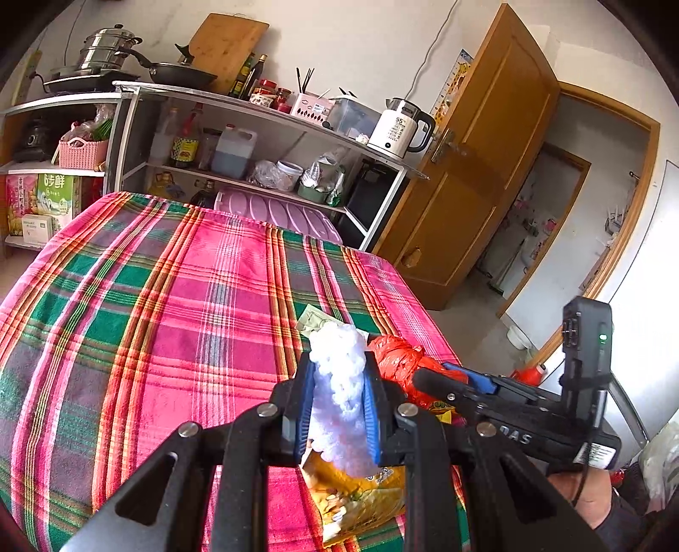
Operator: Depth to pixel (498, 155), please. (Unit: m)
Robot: 1.057 m
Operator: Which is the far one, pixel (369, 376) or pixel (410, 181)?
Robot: pixel (410, 181)
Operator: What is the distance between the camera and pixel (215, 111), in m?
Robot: 0.846 m
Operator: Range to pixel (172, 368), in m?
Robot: 0.170 m
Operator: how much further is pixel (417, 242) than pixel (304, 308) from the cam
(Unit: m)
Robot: 0.963 m
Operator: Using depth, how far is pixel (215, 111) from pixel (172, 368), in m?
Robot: 1.149 m
